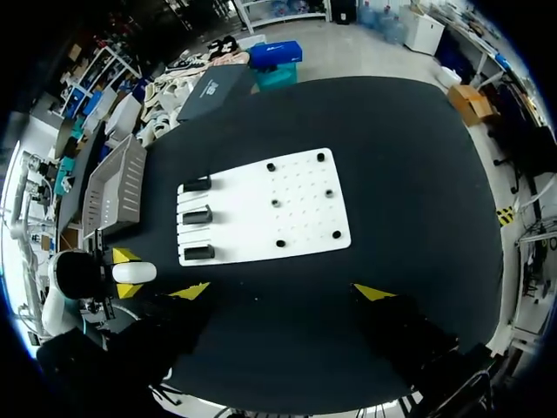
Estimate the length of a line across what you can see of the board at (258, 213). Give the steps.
Actual size ≈ 16.2 cm
Endpoints: (250, 162), (266, 260)
Apparent size = √((266 - 250)² + (260 - 162)²) = 99 px
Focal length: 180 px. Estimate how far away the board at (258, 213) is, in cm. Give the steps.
Depth = focal length × actual size / apparent size = 180 × 16.2 / 99 = 29.5 cm
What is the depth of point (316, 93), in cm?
30.9
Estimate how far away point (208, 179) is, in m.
0.289
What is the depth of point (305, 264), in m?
0.263
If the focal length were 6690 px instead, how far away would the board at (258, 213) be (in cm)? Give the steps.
Depth = focal length × actual size / apparent size = 6690 × 16.2 / 99 = 1094.7 cm
